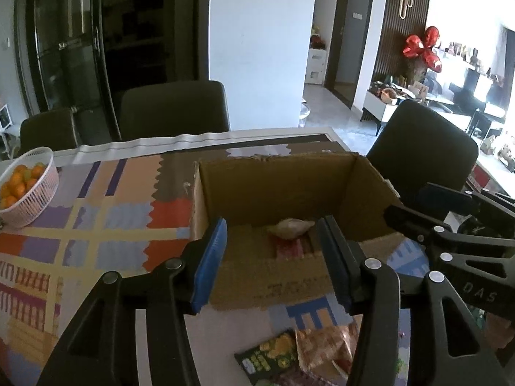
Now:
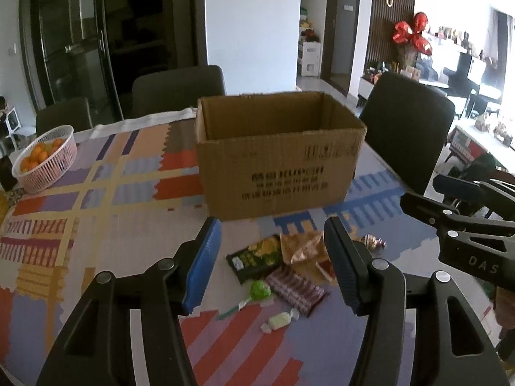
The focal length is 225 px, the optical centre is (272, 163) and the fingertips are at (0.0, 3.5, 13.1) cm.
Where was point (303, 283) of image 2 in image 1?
[318, 382]
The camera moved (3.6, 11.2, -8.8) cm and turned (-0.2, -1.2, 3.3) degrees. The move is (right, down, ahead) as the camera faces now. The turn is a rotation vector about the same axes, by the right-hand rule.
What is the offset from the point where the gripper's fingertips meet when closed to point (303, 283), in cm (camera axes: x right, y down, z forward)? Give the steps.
Same point in image 1: (318, 382)
Lens distortion: too large to triangulate
Estimated depth ≈ 26.2 cm
Right of the camera ≈ 4.0 cm
Down from the camera ≈ 15.6 cm
From the fingertips = (right, down, depth) - fingertips = (4.0, 15.6, 26.2) - (0.0, 3.5, 13.1) = (4.0, 12.1, 13.1) cm
If I closed now, would that point be between the fingertips? no
